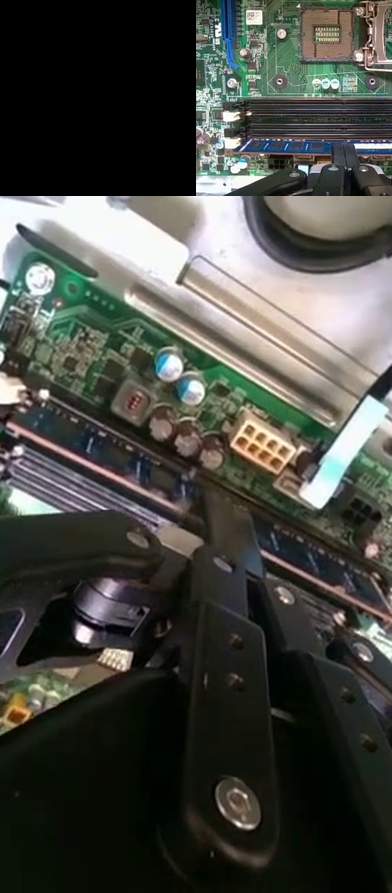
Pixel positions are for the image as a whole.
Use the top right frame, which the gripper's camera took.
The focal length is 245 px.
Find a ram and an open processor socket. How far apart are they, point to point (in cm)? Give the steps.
Ram: pixel (289, 145), depth ~ 18.8 cm
Open processor socket: pixel (326, 32), depth ~ 19.4 cm
Gap in the image plane ~ 9.3 cm
Depth gap = 19.4 - 18.8 = 0.6 cm
Straight-line distance = sqrt(gap in the image plane**2 + depth gap**2) = sqrt(9.3**2 + 0.6**2) = 9.3 cm
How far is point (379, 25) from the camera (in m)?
0.188
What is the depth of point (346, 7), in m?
0.191
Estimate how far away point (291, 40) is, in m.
0.195
